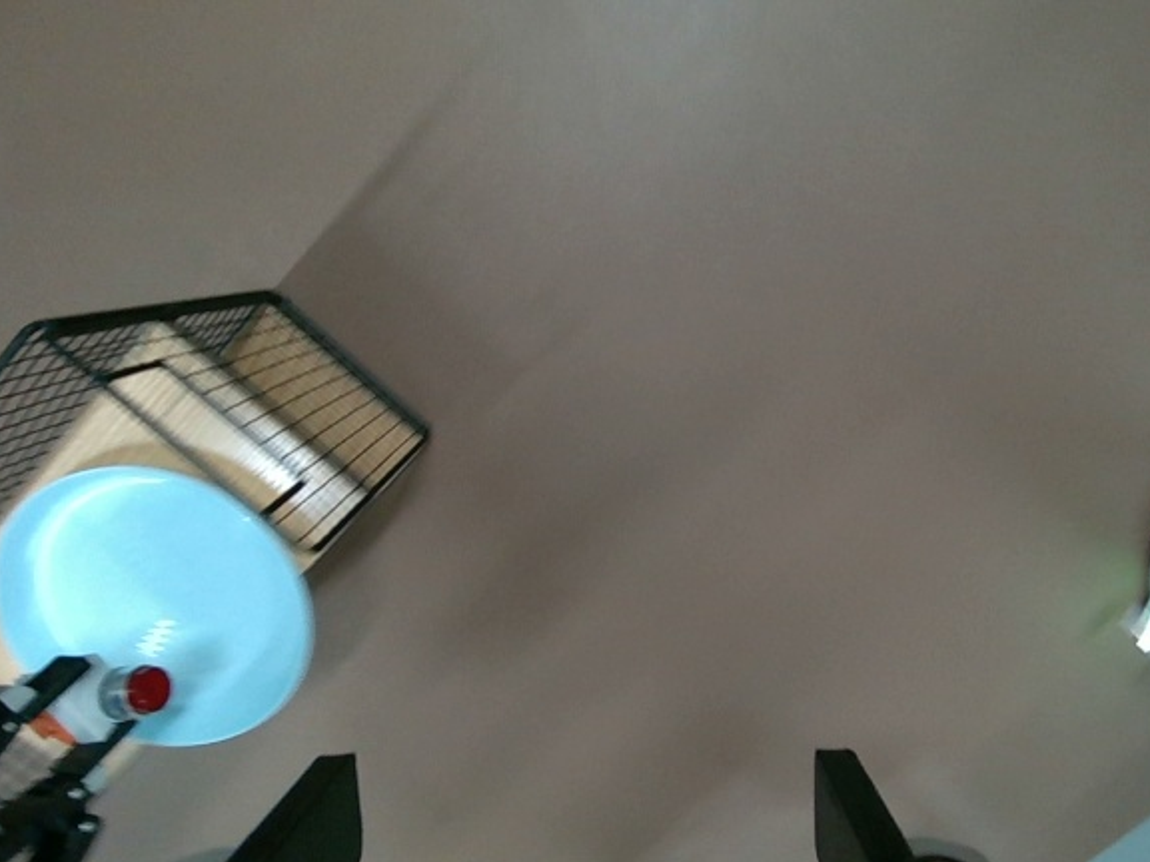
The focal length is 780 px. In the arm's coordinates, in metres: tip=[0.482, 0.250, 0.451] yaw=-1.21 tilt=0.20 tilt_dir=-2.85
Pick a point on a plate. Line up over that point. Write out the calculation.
Plate: at (166, 589)
Going straight down, the gripper lands at: (625, 374)
Error right in the picture ≈ -0.278 m
Error up in the picture ≈ -0.098 m
Picture right, in the arm's axes = (cos(yaw), sin(yaw)) = (cos(-1.21), sin(-1.21)) = (0.353, -0.936)
Picture up, in the arm's axes = (-sin(yaw), cos(yaw)) = (0.936, 0.353)
Move = error right × picture right + error up × picture up = -0.278 × (0.353, -0.936) + (-0.098) × (0.936, 0.353) = (-0.190, 0.226) m
Goal = tip + move = (0.482, 0.250) + (-0.190, 0.226) = (0.292, 0.476) m
Length of the move = √((-0.190)² + 0.226²) = 0.295 m
Lined up before moving (within 0.02 m)? 0.295 ≥ 0.02, so no
